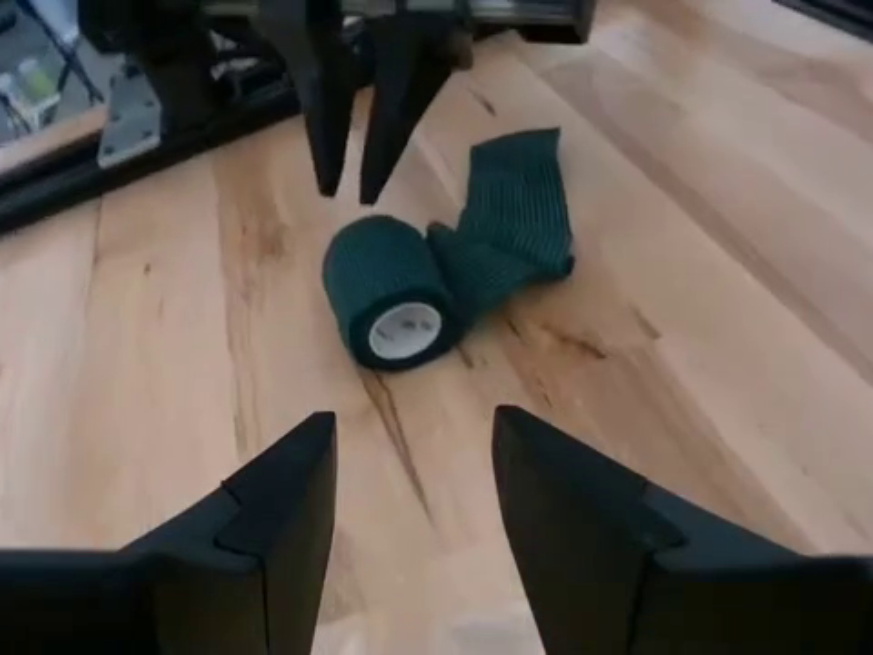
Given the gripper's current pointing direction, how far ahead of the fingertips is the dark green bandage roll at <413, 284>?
13.2 cm.
